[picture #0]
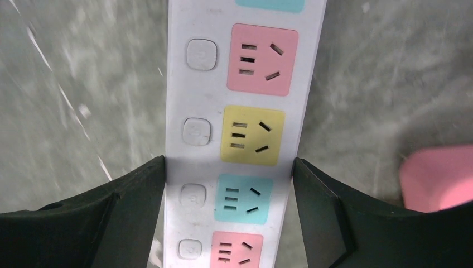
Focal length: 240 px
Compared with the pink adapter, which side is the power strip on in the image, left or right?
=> left
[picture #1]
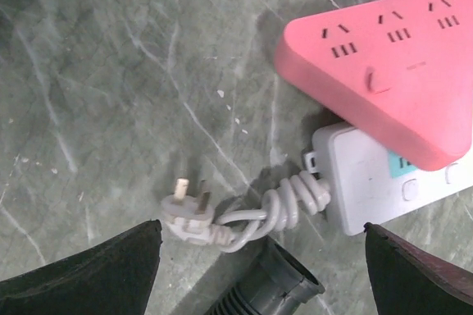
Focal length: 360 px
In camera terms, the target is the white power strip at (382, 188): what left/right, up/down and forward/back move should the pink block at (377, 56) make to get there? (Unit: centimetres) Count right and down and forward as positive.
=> +1.5, +8.1, +4.1
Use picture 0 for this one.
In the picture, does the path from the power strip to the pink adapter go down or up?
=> down
